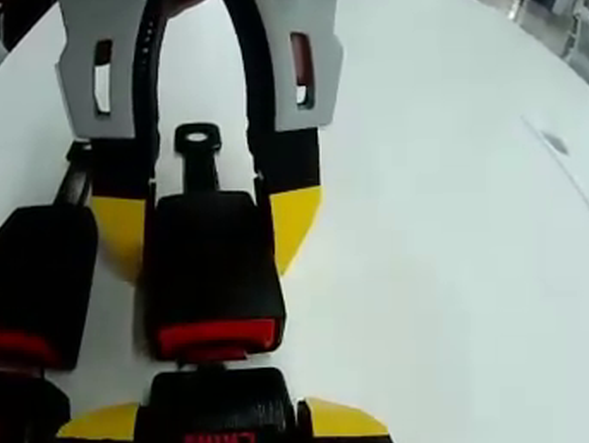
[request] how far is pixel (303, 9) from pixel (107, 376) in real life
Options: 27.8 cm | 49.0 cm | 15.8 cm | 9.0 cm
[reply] 15.8 cm
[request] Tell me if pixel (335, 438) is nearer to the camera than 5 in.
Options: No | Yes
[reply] Yes
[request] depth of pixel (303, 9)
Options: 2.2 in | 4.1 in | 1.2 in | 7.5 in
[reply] 4.1 in
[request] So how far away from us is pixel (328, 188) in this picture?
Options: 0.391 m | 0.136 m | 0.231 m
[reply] 0.231 m
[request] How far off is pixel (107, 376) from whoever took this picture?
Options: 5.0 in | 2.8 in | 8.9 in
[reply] 5.0 in
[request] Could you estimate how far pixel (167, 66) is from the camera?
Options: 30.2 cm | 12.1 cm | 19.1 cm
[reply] 30.2 cm
